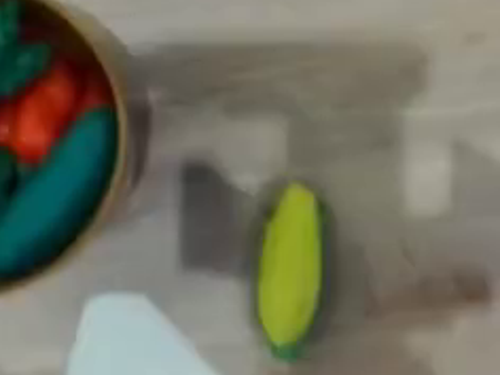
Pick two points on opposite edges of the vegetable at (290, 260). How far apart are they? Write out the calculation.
Actual size: about 9.6 cm
Edges: (284, 358), (296, 181)
Size in pixels = sqrt((296 - 284)^2 + (358 - 181)^2) = 177 px
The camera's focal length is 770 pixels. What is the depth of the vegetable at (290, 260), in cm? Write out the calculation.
Distance = focal length * actual size / size in pixels = 770 * 9.6 / 177 = 41.8 cm
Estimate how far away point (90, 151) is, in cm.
34.2
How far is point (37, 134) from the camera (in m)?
0.350
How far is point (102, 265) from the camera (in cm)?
42.7
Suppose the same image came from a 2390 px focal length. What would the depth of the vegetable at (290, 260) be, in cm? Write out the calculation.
Distance = focal length * actual size / size in pixels = 2390 * 9.6 / 177 = 129.6 cm
